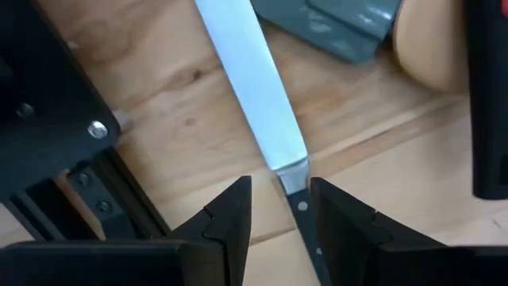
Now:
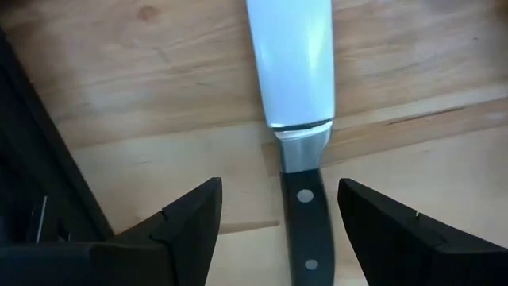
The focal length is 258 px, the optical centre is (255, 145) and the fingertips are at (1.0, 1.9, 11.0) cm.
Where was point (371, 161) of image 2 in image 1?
[341, 176]
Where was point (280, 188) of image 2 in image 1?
[288, 204]
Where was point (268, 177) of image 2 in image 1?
[279, 199]
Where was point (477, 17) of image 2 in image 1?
[377, 80]
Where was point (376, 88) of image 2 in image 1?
[330, 131]
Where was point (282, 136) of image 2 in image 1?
[280, 173]
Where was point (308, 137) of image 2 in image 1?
[296, 170]
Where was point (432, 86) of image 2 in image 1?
[366, 122]
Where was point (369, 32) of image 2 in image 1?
[316, 102]
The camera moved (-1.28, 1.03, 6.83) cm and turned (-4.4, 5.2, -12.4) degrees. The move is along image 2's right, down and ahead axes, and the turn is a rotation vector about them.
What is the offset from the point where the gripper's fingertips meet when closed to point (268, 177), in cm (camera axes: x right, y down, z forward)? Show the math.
In image 1: (279, 199)
Lens distortion: small
Corrected for the turn = (279, 199) rotated by (4.4, -5.2, 12.4) degrees = (246, 180)
Parallax in x = 246 - 268 = -22 px
Pixels from centre = 246 - 255 = -9 px
Depth = (focal length * move right - pixels from centre * move ahead) / parallax = (258 * (-1.28) - (-9) * 6.83) / (-22) = (-330.24 - (-61.47)) / (-22) = -268.77 / (-22) = 12.2 cm
Right of the camera = (x - centre x) * depth / focal length = (268 - 255) * 12.2 / 258 = 0.6 cm
Down from the camera = (y - centre y) * depth / focal length = (177 - 145) * 12.2 / 258 = 1.5 cm
Offset = (right, down, depth) - fingertips = (0.6, 1.5, 12.2) - (1.0, 1.9, 11.0) = (-0.4, -0.4, 1.2) cm
Between the fingers? maybe
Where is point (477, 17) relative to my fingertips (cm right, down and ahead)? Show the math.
In image 1: (377, 80)
Lens distortion: small
Corrected for the turn = (377, 80) rotated by (4.4, -5.2, 12.4) degrees = (364, 87)
Parallax in x = 364 - 477 = -113 px
Pixels from centre = 364 - 255 = 109 px
Depth = (focal length * move right - pixels from centre * move ahead) / parallax = (258 * (-1.28) - 109 * 6.83) / (-113) = (-330.24 - 744.47) / (-113) = -1074.71 / (-113) = 9.5 cm
Right of the camera = (x - centre x) * depth / focal length = (477 - 255) * 9.5 / 258 = 8.2 cm
Down from the camera = (y - centre y) * depth / focal length = (17 - 145) * 9.5 / 258 = -4.7 cm
Offset = (right, down, depth) - fingertips = (8.2, -4.7, 9.5) - (1.0, 1.9, 11.0) = (7.2, -6.6, -1.5) cm
Between the fingers? no
